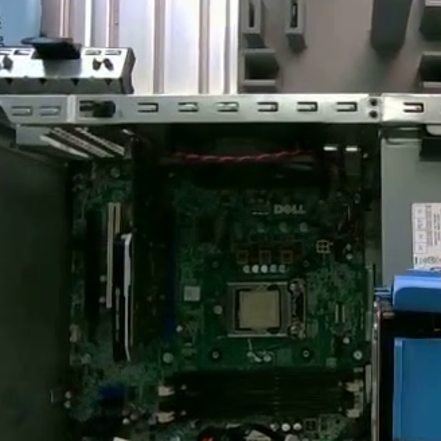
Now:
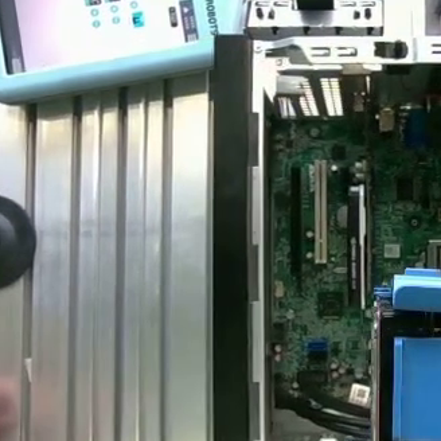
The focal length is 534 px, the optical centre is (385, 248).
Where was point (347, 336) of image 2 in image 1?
[144, 381]
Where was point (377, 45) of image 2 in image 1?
[83, 103]
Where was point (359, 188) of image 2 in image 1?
[126, 237]
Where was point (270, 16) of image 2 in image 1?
[7, 66]
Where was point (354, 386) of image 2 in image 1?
[116, 440]
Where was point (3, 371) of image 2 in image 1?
out of view
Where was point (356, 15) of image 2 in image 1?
[97, 65]
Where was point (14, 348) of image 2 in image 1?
out of view
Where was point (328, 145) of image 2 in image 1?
[129, 186]
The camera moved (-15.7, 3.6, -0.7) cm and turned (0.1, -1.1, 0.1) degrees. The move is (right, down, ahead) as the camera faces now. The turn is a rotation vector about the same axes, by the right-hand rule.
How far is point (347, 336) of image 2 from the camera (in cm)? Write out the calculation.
Same point in image 1: (144, 381)
Lens distortion: small
Corrected for the turn = (144, 381) rotated by (-0.1, 1.1, -0.1) degrees = (156, 381)
Shift in x = 156 - 347 = -191 px
Pixels from centre = 156 - 385 = -229 px
Depth = (focal length · move right - pixels from centre · move ahead) / shift = (534 · (-15.7) - (-229) · (-0.7)) / (-191) = (-8383.8 - 160.3) / (-191) = -8544.1 / (-191) = 44.7 cm
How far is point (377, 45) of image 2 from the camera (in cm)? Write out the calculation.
Same point in image 1: (83, 103)
Lens distortion: small
Corrected for the turn = (83, 103) rotated by (-0.1, 1.1, -0.1) degrees = (96, 106)
Shift in x = 96 - 377 = -281 px
Pixels from centre = 96 - 385 = -289 px
Depth = (focal length · move right - pixels from centre · move ahead) / shift = (534 · (-15.7) - (-289) · (-0.7)) / (-281) = (-8383.8 - 202.3) / (-281) = -8586.1 / (-281) = 30.6 cm
